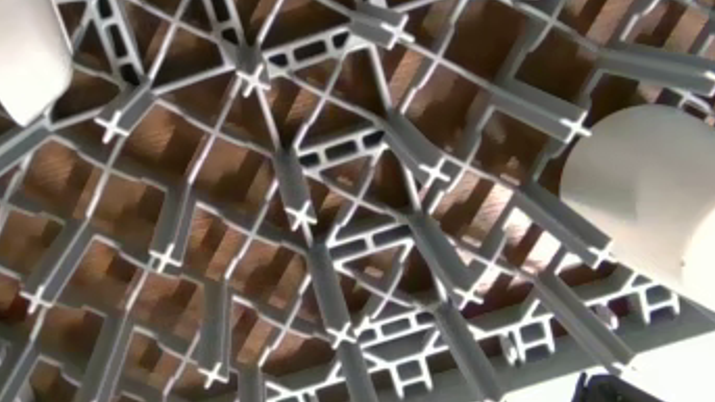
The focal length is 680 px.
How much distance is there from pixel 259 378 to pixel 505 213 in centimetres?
15.1

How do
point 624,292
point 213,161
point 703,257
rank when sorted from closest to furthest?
point 703,257 < point 213,161 < point 624,292

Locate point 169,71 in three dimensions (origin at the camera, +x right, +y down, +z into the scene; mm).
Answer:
(-89, -61, 308)

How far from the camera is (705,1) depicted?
340 millimetres

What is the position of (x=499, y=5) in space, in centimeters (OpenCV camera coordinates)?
(6.5, -9.2, 32.6)

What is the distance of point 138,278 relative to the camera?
1.121ft

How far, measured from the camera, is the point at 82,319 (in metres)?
0.35

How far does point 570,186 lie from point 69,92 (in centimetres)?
23.9

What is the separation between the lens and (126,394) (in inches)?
13.84

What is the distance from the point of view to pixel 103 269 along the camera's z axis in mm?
343

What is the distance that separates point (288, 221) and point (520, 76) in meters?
0.13

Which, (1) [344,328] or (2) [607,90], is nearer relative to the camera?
(1) [344,328]

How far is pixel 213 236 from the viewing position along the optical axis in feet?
1.14

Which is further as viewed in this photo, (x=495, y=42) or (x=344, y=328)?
(x=495, y=42)

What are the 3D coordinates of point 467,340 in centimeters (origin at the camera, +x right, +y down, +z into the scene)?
(5.0, 6.5, 33.6)

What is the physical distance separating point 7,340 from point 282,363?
0.479 feet

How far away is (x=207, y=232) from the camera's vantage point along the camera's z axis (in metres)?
0.34

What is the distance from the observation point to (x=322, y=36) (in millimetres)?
307

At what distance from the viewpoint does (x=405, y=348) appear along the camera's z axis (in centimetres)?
37.0

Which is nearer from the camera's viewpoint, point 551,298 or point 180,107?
point 180,107

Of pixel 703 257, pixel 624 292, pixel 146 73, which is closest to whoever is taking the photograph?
pixel 703 257

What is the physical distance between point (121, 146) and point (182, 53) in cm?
5.6

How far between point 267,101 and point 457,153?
0.10m
